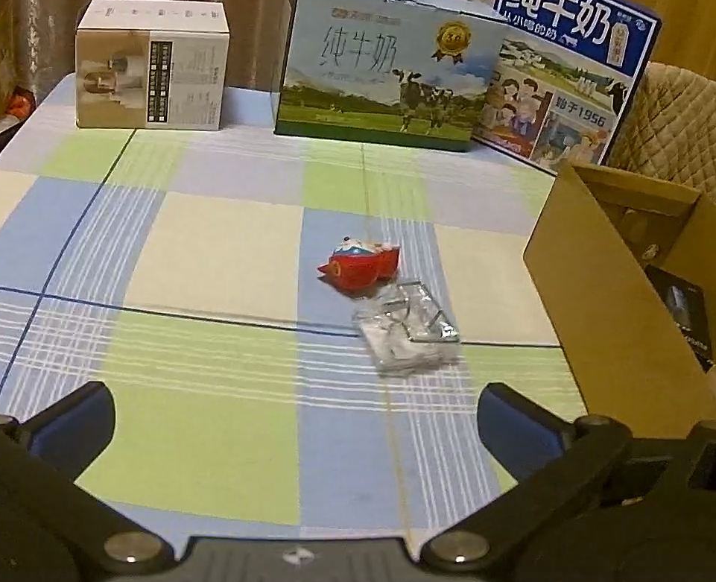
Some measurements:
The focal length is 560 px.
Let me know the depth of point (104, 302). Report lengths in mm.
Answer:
421 mm
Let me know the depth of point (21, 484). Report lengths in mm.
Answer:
68 mm
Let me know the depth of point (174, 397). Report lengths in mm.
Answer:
376 mm
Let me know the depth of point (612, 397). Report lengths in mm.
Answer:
418 mm
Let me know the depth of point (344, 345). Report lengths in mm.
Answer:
453 mm
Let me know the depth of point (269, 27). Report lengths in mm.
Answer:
1464 mm
